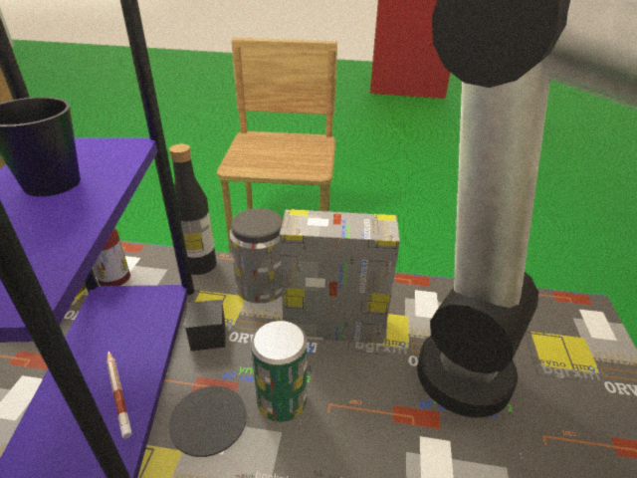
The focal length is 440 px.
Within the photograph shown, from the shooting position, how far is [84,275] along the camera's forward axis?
385 mm

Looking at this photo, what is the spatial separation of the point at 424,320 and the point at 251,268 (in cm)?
29.0

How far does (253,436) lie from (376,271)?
26.0cm

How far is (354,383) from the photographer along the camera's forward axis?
616mm

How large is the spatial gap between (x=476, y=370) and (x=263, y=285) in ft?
1.11

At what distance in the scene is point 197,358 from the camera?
2.121 ft

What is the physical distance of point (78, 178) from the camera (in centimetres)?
48.8

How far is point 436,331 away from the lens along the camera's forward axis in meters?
0.54

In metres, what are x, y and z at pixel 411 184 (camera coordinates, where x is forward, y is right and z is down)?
(2.565, 0.539, -0.314)

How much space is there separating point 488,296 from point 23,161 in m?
0.50

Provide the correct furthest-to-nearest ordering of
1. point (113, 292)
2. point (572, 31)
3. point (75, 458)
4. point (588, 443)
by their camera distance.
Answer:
point (113, 292) > point (588, 443) > point (75, 458) > point (572, 31)

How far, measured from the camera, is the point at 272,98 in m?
1.87

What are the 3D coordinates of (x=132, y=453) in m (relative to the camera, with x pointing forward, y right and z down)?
(0.515, -0.216, 0.249)

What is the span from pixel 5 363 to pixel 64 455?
0.678 ft

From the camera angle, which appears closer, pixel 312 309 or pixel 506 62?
pixel 506 62

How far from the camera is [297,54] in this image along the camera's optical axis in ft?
5.79

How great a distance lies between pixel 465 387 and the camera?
574 mm

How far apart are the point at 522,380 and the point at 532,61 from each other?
1.497 ft

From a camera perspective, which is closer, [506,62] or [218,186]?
[506,62]

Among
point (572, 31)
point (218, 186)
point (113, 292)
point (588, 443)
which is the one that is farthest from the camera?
point (218, 186)

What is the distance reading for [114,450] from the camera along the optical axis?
423 mm

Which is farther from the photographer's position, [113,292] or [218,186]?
[218,186]

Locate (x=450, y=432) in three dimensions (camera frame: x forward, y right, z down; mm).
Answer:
(561, 167, 245)
